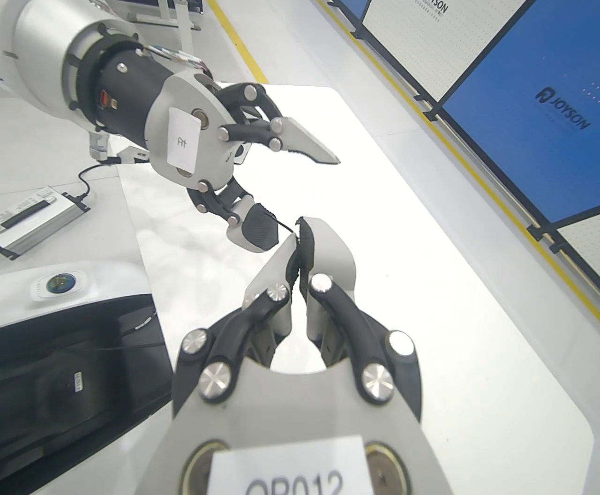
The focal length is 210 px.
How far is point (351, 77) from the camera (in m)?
1.834
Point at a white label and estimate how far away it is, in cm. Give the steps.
Position in the image: (332, 466)
Edges: (211, 465), (366, 465)
Size in pixels = 366 − 211 = 155 px
True size ≈ 3.3 cm
Distance from the camera = focal length × true size ÷ size in pixels = 210 × 3.3 ÷ 155 = 4.5 cm
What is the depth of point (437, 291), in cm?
40.9
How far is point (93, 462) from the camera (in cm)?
52.6
